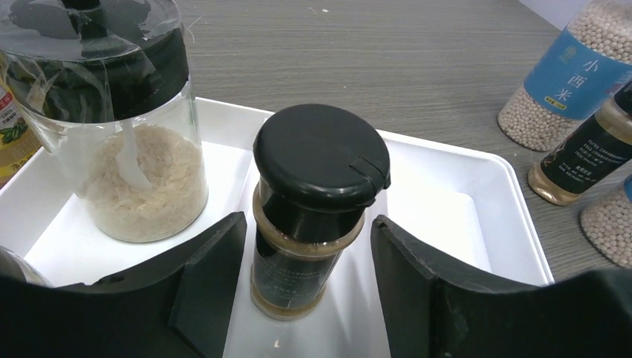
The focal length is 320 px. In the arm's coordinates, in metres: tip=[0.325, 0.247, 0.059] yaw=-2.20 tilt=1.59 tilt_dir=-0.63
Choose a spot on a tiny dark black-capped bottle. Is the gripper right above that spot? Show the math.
Tiny dark black-capped bottle: at (316, 216)
Where the gripper would land: (305, 222)
Gap right in the picture ≈ -0.002 m
Gap up in the picture ≈ -0.031 m
Picture right, in the arm's axes = (cos(yaw), sin(yaw)) = (cos(-2.20), sin(-2.20)) = (-0.589, -0.808)
Picture up, in the arm's axes = (-sin(yaw), cos(yaw)) = (0.808, -0.589)
Move = gap right × picture right + gap up × picture up = -0.002 × (-0.589, -0.808) + (-0.031) × (0.808, -0.589) = (-0.024, 0.020) m
Target = tip + move = (0.325, 0.247) + (-0.024, 0.020) = (0.301, 0.267) m
Distance to move = √((-0.024)² + 0.020²) = 0.031 m
Lined up (within 0.02 m)? 0.031 ≥ 0.02, so no
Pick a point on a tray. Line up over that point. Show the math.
Tray: at (455, 202)
Where the gripper would land: (305, 222)
Gap right in the picture ≈ 0.116 m
Gap up in the picture ≈ 0.057 m
Picture right, in the arm's axes = (cos(yaw), sin(yaw)) = (cos(-2.20), sin(-2.20)) = (-0.589, -0.808)
Picture up, in the arm's axes = (-sin(yaw), cos(yaw)) = (0.808, -0.589)
Move = gap right × picture right + gap up × picture up = 0.116 × (-0.589, -0.808) + 0.057 × (0.808, -0.589) = (-0.022, -0.127) m
Target = tip + move = (0.325, 0.247) + (-0.022, -0.127) = (0.303, 0.120) m
Distance to move = √((-0.022)² + (-0.127)²) = 0.129 m
Lined up to begin with (within 0.02 m)? 0.129 ≥ 0.02, so no
